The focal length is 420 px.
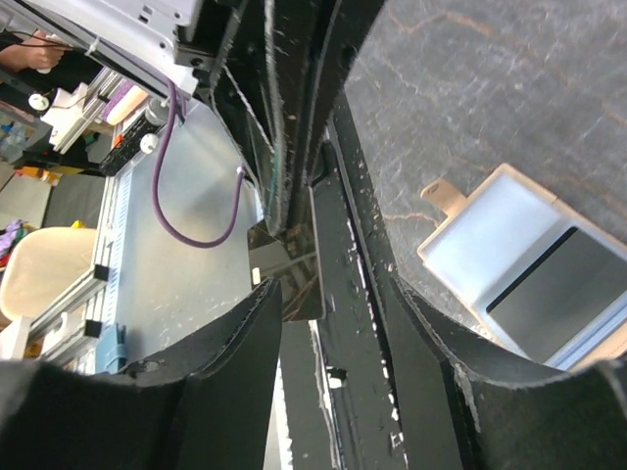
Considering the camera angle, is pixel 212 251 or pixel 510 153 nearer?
pixel 510 153

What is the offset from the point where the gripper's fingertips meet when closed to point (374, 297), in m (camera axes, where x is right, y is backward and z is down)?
(0.049, -0.236, 0.039)

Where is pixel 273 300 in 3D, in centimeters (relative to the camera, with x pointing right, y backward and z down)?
(-1.1, -12.4, 1.9)

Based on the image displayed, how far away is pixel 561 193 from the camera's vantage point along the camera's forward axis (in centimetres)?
30.3

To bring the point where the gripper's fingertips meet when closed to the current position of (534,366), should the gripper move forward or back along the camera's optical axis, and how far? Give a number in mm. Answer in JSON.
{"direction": "back", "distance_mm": 80}

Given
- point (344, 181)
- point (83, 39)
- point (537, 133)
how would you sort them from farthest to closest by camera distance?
point (83, 39) → point (344, 181) → point (537, 133)

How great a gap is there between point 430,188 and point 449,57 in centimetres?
17.0

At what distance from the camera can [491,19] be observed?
0.408 metres

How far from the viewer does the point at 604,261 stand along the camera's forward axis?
258 mm

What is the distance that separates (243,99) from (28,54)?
117.7cm

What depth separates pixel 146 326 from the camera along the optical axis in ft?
2.047

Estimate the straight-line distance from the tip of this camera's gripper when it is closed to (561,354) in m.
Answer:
0.192

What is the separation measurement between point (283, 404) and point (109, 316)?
0.442 m

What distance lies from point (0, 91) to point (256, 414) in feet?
4.738

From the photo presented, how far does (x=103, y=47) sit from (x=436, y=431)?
807 mm

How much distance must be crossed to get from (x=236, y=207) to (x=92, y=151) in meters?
1.220

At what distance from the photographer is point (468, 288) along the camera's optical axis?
0.310 metres

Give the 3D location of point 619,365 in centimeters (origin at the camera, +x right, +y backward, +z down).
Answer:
(2.4, -3.2, 1.0)

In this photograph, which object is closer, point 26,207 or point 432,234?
point 432,234

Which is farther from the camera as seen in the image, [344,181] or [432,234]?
[344,181]

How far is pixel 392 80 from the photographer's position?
0.471m

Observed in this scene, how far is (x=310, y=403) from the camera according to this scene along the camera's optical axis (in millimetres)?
381

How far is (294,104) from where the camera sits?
17.1 cm

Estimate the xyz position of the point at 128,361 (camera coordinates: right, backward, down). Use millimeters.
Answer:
(-263, -618, 182)

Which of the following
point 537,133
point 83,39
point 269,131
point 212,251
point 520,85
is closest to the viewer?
point 269,131

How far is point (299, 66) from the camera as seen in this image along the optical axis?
16.6 centimetres

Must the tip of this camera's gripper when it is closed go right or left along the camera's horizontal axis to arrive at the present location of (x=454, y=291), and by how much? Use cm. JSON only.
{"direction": "right", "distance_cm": 9.9}
